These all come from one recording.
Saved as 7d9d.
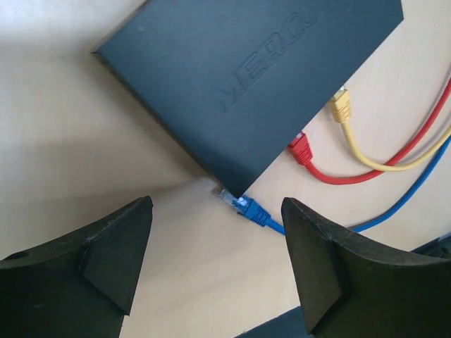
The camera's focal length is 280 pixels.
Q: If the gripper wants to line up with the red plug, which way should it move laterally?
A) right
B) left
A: A
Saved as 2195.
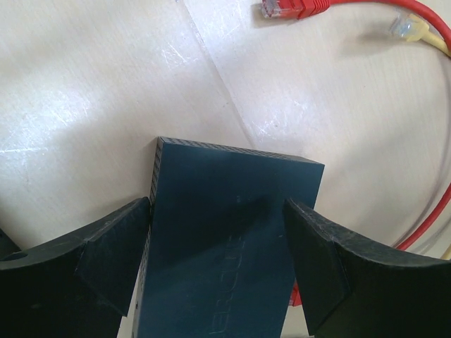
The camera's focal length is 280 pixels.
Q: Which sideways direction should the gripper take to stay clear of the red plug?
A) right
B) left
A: B
